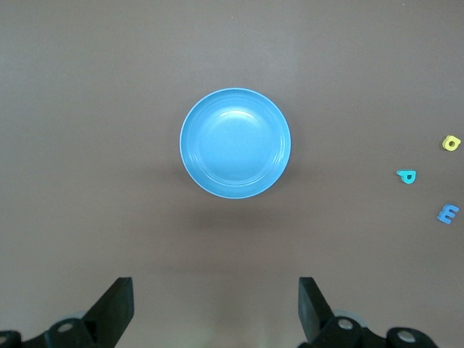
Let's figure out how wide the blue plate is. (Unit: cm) 19.6
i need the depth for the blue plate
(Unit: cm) 51.5
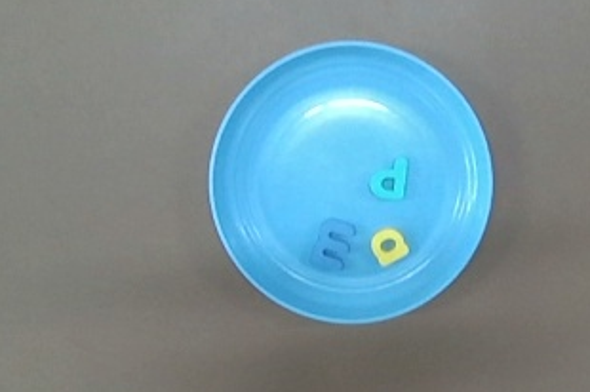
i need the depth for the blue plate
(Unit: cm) 53.3
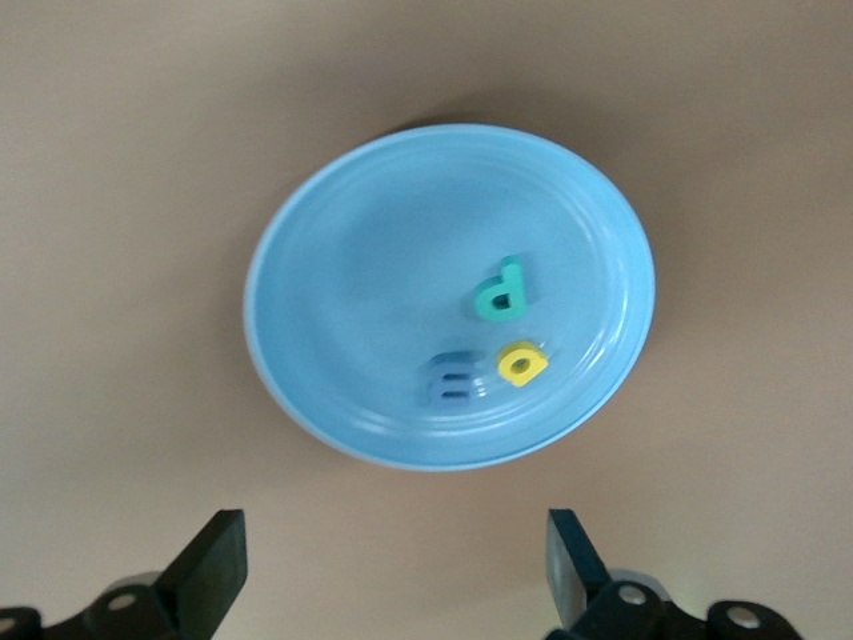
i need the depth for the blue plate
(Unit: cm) 27.2
